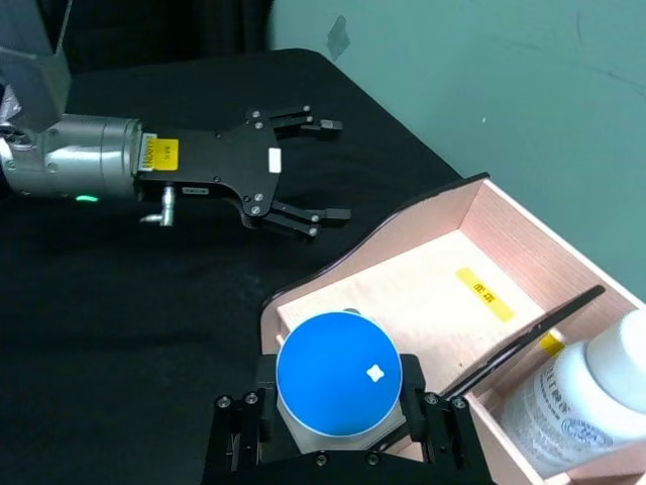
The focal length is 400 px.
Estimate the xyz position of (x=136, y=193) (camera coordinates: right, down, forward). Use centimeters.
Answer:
(-12.7, -3.4, 27.3)

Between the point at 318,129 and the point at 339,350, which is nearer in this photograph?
the point at 339,350

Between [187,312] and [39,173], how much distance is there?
161 mm

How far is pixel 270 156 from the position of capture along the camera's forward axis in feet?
0.953

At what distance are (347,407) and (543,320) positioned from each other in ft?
0.471

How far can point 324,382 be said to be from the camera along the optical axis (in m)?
0.145

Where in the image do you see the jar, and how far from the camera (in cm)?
(340, 373), 14.6 cm

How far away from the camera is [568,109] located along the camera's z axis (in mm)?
394

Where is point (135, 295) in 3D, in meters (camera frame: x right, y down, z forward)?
(-0.168, 0.048, 0.361)

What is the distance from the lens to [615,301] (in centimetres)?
24.1

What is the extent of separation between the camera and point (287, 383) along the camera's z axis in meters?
0.145

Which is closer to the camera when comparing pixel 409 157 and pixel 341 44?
pixel 409 157

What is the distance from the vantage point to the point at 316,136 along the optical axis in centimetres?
32.4

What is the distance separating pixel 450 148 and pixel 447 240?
0.880 ft

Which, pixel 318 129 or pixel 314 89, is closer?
pixel 318 129

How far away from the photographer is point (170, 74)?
25.15 inches

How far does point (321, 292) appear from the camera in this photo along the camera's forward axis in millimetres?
280

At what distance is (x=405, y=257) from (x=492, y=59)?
0.293 m
